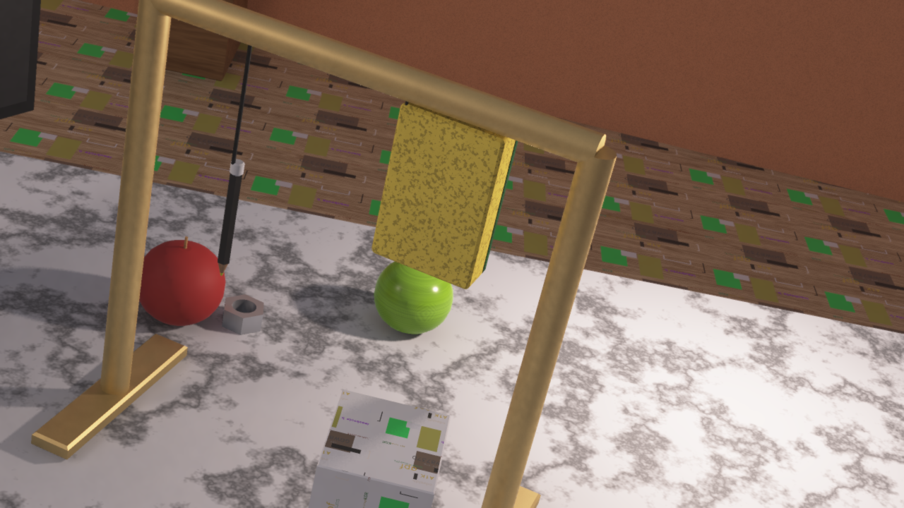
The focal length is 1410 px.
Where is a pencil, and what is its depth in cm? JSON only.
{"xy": [230, 214], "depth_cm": 94.7}
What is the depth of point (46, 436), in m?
0.986
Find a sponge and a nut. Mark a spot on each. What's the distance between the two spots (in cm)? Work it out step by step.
Sponge: at (442, 195), depth ≈ 87.8 cm
Nut: at (243, 314), depth ≈ 116.0 cm
Offset in the image plane ≈ 18.7 cm
Depth offset = 116.0 - 87.8 = 28.2 cm
Distance = √(offset in the image plane² + depth offset²) = √(18.7² + 28.2²) = 33.8 cm
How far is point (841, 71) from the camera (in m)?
3.538
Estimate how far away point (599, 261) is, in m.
3.056
